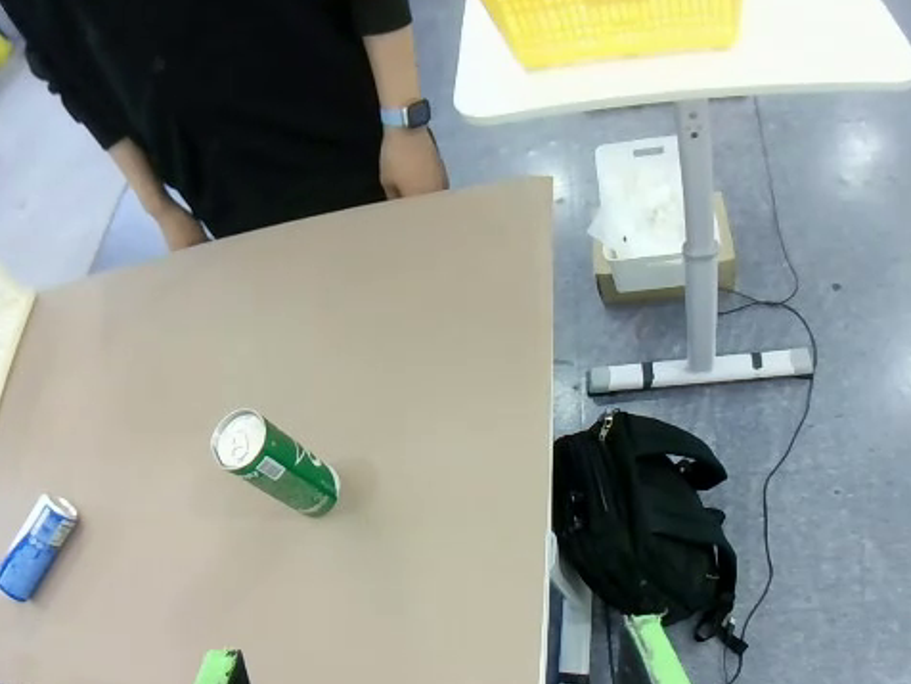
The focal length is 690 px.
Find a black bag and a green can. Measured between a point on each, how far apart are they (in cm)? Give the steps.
Black bag: pixel (647, 547), depth ≈ 106.0 cm
Green can: pixel (251, 447), depth ≈ 53.0 cm
Difference in the image plane ≈ 51.3 cm
Depth difference = 106.0 − 53.0 = 53.0 cm
Straight-line distance = √(difference in the image plane² + depth difference²) = √(51.3² + 53.0²) = 73.8 cm
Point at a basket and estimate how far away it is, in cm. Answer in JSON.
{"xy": [565, 2], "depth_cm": 68.5}
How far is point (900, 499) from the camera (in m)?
1.23
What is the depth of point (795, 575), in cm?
125.6
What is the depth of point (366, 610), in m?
0.58
